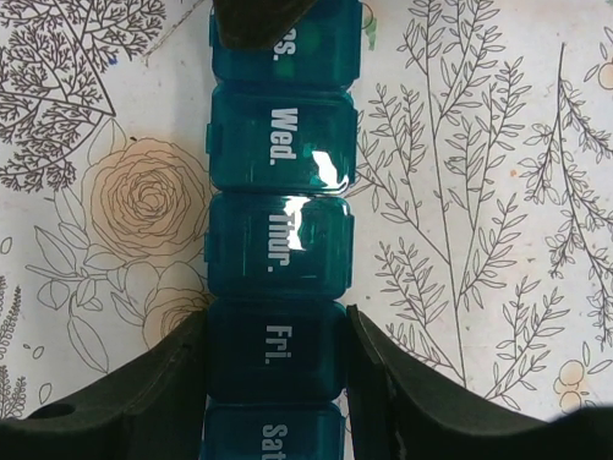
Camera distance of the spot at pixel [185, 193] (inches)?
5.9 in
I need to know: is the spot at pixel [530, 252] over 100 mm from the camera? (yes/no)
Yes
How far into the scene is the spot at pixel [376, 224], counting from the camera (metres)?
0.158 m
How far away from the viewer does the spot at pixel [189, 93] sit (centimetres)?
15.0 cm
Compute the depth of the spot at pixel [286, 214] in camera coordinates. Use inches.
5.1 in
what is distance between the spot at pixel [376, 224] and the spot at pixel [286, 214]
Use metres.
0.040 m
